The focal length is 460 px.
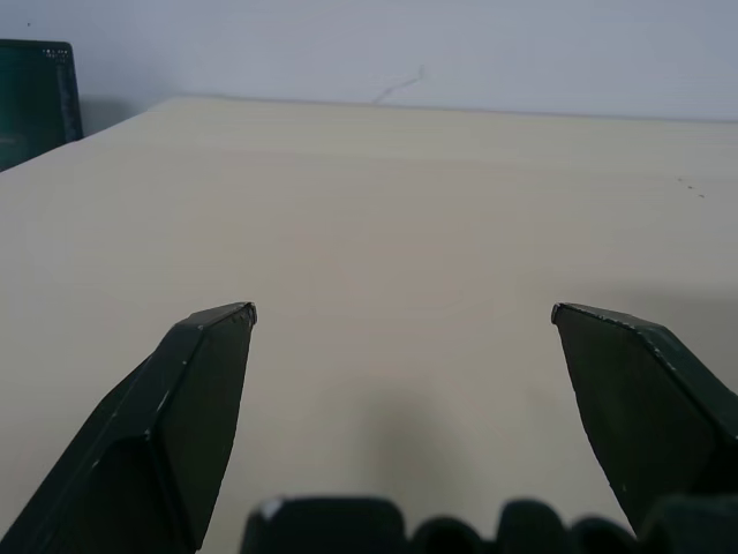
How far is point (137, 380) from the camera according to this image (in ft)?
0.214

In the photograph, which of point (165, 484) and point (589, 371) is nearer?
point (165, 484)

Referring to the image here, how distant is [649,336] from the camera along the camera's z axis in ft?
0.240

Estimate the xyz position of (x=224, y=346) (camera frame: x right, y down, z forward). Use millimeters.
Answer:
(-26, 12, 82)

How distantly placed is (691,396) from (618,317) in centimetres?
2.1

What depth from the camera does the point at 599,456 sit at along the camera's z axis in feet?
0.273

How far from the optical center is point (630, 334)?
76 mm

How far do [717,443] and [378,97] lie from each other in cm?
66.4

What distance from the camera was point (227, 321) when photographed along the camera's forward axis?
0.084 meters

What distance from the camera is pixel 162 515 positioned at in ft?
0.208

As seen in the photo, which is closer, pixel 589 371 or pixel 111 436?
pixel 111 436

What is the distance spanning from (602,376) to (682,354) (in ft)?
0.052

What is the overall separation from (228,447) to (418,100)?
0.651 m

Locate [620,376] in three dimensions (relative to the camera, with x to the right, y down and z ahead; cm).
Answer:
(4.3, 1.7, 7.8)

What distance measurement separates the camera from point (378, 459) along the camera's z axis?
140 millimetres

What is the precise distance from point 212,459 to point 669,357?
74mm

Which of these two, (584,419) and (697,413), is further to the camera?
(584,419)

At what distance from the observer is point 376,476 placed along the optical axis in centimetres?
13.6

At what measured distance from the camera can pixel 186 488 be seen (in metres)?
0.065

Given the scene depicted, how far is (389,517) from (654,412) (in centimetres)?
4.5

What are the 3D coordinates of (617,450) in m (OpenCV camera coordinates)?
(0.043, 0.030, 0.078)
